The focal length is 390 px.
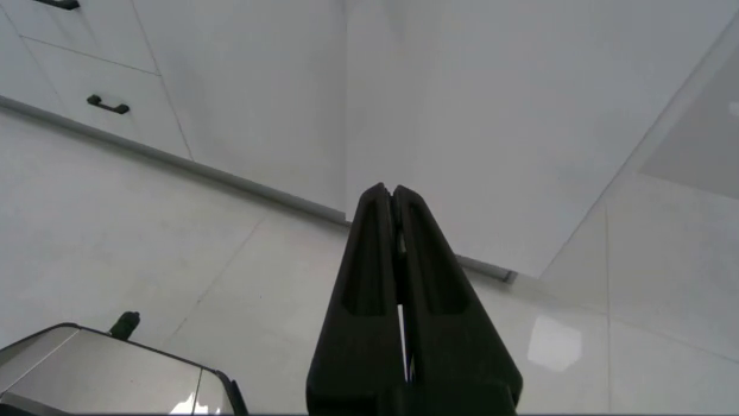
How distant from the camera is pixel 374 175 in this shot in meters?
0.709

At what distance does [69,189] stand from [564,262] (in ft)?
4.043

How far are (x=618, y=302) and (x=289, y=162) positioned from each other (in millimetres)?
769

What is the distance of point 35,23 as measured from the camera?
76.8 centimetres

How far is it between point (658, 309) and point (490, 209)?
0.504 m

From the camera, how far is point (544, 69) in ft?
1.542

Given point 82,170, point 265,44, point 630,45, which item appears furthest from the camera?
point 82,170

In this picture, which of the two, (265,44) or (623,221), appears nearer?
(265,44)

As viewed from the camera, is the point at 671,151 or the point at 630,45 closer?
the point at 630,45

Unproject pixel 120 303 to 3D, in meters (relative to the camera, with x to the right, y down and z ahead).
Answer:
(-0.500, 0.193, 0.764)

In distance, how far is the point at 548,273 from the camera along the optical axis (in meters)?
0.881

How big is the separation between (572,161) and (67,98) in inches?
43.42

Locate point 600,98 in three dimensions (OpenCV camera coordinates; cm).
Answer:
(28.0, -13.3, 47.0)

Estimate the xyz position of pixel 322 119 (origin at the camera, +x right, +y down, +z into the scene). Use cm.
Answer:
(-8.2, -15.4, 67.6)

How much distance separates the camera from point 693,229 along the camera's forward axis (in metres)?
1.011

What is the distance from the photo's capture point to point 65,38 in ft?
2.507

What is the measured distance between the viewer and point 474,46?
0.481 metres

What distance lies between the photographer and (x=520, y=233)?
26.88 inches

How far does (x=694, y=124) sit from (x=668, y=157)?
10.6 centimetres

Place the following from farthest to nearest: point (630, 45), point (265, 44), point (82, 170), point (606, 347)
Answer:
point (82, 170) > point (606, 347) > point (265, 44) > point (630, 45)

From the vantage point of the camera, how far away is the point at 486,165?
1.980ft

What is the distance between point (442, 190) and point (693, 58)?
14.49 inches

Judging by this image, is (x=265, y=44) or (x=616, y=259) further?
(x=616, y=259)
